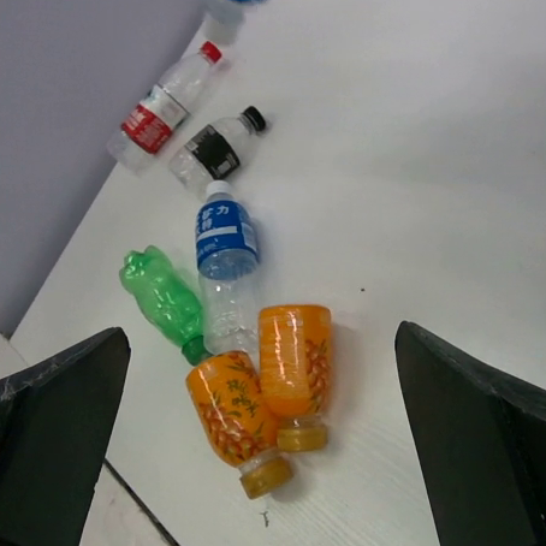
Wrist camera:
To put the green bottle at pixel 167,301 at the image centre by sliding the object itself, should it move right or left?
Right
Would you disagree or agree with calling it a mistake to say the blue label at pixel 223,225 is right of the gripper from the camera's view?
Agree
